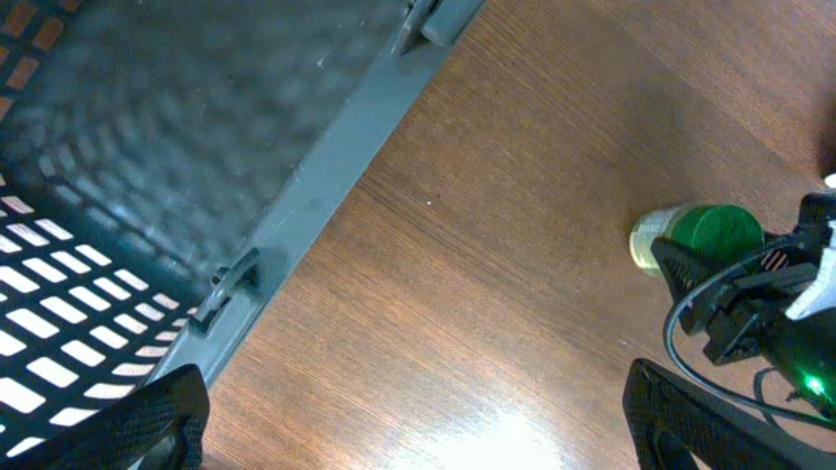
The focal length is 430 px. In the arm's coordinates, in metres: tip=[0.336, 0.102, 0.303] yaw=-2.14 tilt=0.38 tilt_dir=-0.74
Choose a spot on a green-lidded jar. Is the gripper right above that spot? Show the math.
Green-lidded jar: pixel (715, 229)
Going straight down, the gripper lands at: (395, 245)
Offset right in the image ≈ 0.255 m
Offset up in the image ≈ 0.022 m
Image right, in the arm's axes = (cos(yaw), sin(yaw)) = (cos(-2.14), sin(-2.14)) = (-0.539, -0.842)
Image up, in the arm's axes = (-sin(yaw), cos(yaw)) = (0.842, -0.539)
Move = offset right × image right + offset up × image up = 0.255 × (-0.539, -0.842) + 0.022 × (0.842, -0.539) = (-0.119, -0.227) m
New position = tip + move = (0.336, 0.102) + (-0.119, -0.227) = (0.217, -0.125) m
Length of the move = √((-0.119)² + (-0.227)²) = 0.256 m
Lined up (within 0.02 m)? 0.256 ≥ 0.02, so no
